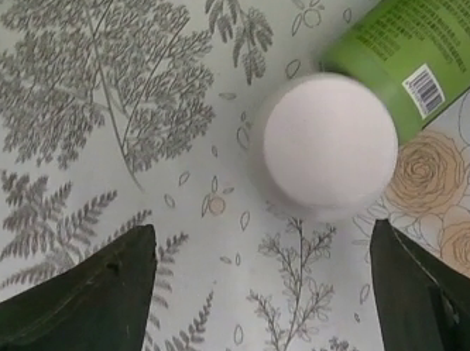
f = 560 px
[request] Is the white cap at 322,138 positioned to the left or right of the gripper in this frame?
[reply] right
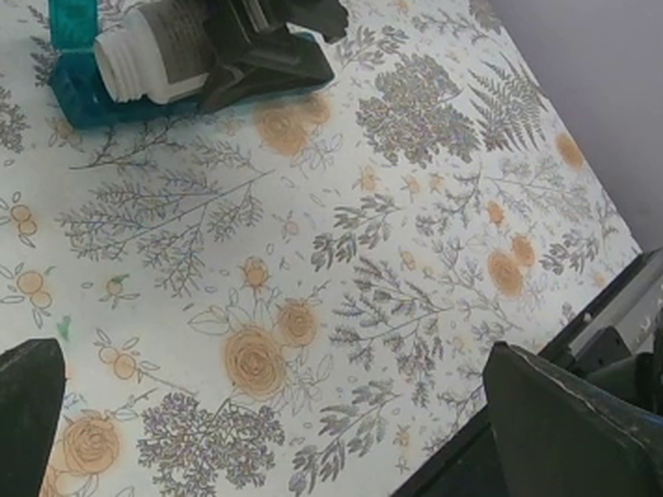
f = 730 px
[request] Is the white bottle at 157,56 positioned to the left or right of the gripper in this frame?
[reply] left
